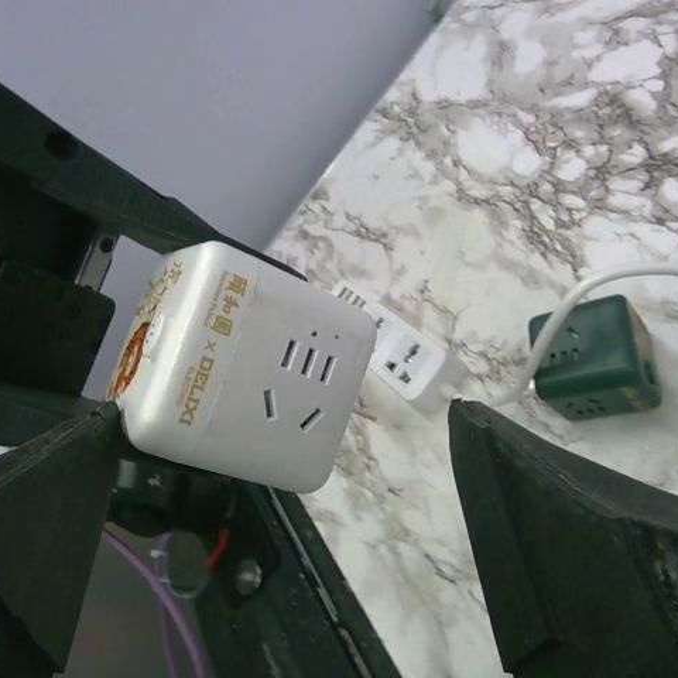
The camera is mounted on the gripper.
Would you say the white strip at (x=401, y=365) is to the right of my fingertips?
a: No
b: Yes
b
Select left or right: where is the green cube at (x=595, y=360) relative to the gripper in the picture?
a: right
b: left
a
